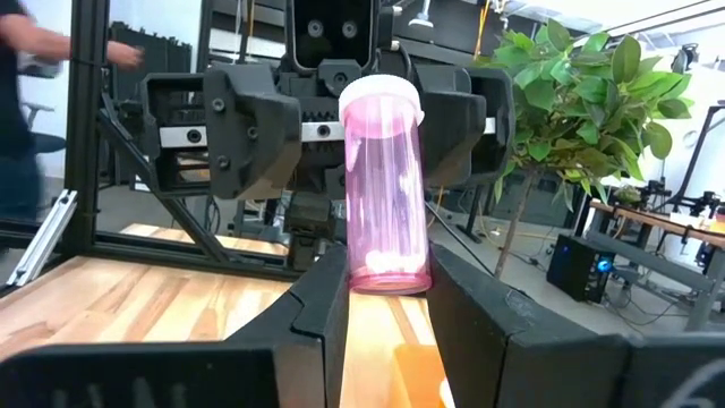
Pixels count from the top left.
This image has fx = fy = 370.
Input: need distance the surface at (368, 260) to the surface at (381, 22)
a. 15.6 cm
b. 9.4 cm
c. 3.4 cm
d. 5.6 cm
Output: a
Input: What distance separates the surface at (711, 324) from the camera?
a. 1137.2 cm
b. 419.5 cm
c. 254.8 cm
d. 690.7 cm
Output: c
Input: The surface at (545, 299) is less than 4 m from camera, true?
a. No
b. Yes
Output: b
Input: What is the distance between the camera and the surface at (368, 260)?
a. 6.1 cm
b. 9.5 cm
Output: b
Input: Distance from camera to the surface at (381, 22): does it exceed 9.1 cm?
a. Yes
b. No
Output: a
